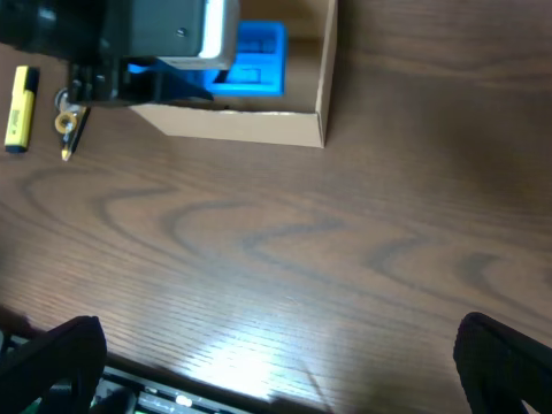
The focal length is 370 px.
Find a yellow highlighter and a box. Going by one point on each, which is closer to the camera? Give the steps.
Yellow highlighter: at (28, 74), depth ≈ 48.3 cm
Box: at (285, 120), depth ≈ 34.8 cm
Compare the depths: 34.8 < 48.3
Answer: box
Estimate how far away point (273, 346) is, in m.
0.395
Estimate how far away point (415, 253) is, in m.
0.387
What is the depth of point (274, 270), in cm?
40.7
